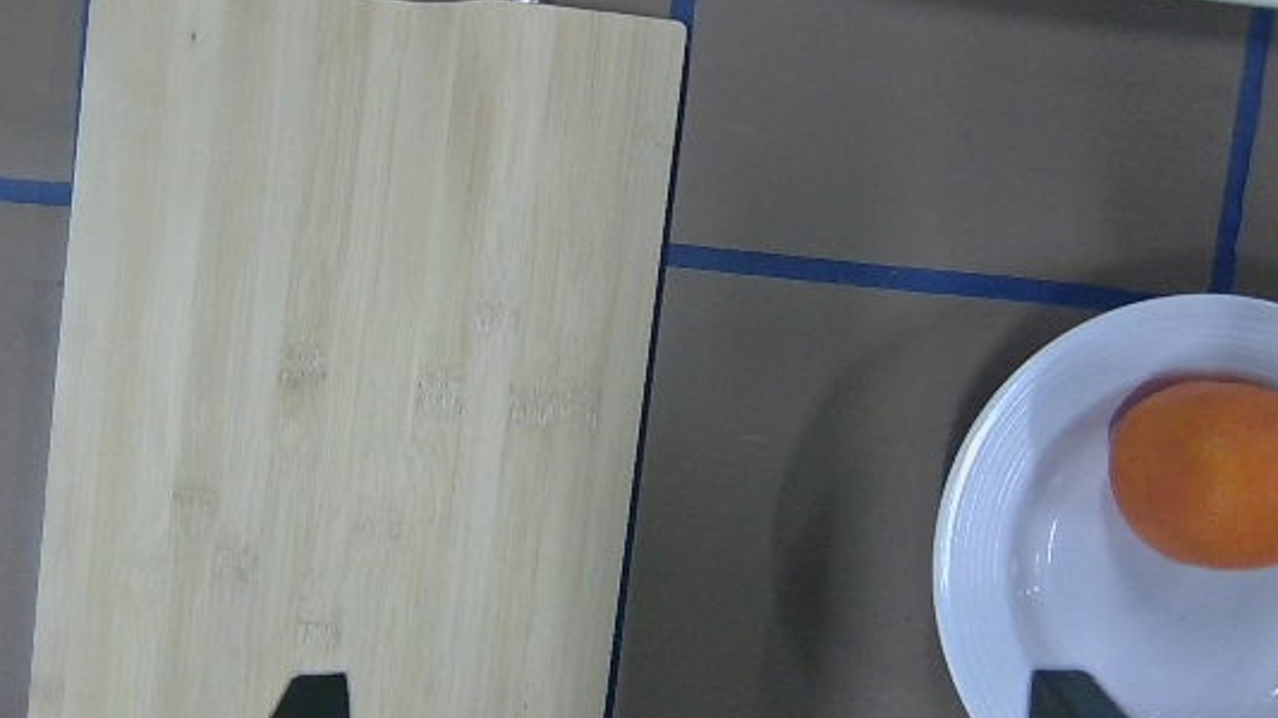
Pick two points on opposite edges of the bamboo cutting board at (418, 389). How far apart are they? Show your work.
Actual size ~ 24.3 cm
Opposite edges: (58, 349), (639, 415)
Size in the image = sqrt((639 - 58)**2 + (415 - 349)**2) = 585 px
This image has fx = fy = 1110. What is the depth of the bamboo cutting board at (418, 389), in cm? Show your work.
Distance from the camera = focal length * actual size / size in the image = 1110 * 24.3 / 585 = 46.1 cm
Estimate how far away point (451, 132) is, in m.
0.453
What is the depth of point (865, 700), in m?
0.487
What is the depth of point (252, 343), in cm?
46.0
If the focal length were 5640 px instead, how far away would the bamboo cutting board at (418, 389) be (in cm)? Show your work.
Distance from the camera = focal length * actual size / size in the image = 5640 * 24.3 / 585 = 234.3 cm
